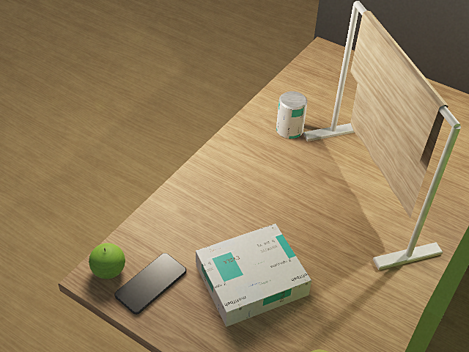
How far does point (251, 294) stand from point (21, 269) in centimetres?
114.7

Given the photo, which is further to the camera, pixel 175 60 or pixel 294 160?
pixel 175 60

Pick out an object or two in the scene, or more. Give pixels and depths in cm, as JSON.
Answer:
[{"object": "phone", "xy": [150, 283], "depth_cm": 134.3}]

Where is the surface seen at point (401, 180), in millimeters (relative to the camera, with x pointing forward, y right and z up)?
(1407, 376, -11)

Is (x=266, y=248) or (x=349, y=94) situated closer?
(x=266, y=248)

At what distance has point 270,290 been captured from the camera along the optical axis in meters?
1.283

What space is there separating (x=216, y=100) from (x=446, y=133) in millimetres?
1270

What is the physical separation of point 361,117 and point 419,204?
25.5 centimetres

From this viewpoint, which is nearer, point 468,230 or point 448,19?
point 468,230

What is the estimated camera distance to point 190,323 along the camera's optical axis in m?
1.289

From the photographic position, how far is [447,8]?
1.717m

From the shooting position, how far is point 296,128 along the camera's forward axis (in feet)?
5.432

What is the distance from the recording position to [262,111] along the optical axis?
69.35 inches

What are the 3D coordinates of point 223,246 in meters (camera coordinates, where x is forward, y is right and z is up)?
(1.358, -0.025, -0.152)

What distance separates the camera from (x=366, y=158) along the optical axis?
1639mm

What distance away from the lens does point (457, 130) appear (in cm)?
113.0

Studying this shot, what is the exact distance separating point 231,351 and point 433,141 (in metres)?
0.580

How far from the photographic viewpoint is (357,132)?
158.2 centimetres
